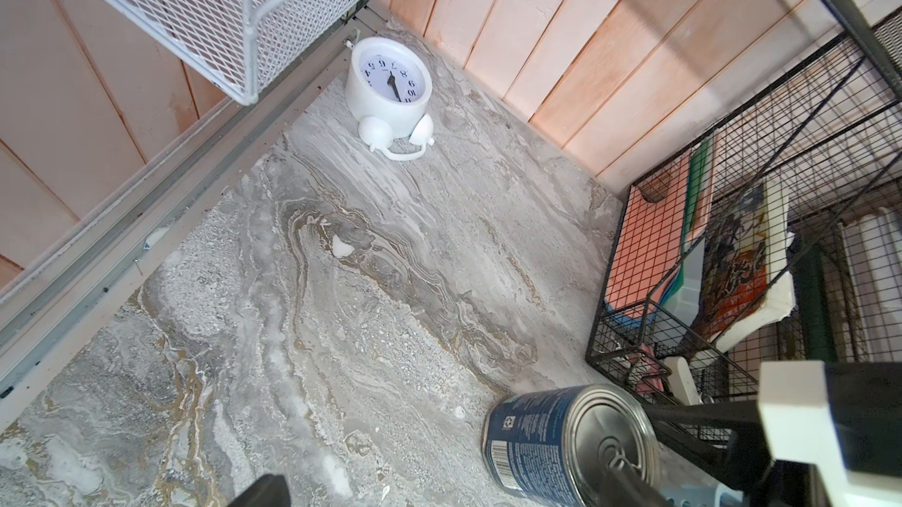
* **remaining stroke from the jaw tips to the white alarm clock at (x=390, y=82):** 34.5 cm
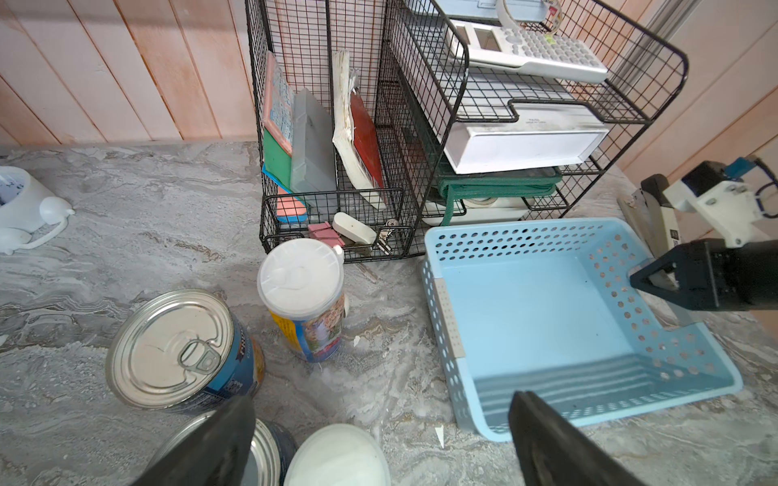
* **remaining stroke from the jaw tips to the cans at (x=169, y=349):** 9.3 cm
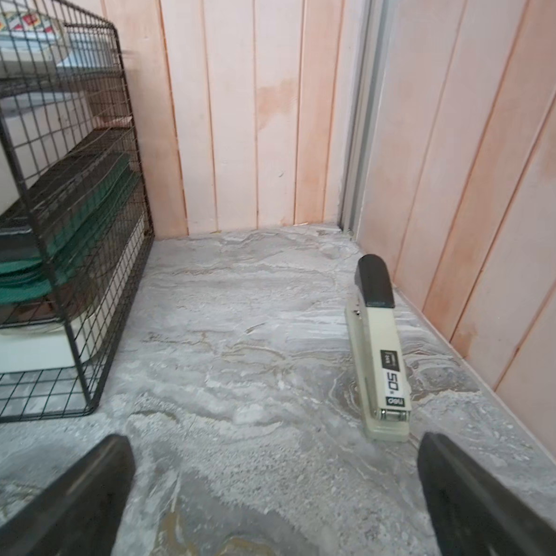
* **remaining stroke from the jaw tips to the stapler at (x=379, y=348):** 13.7 cm
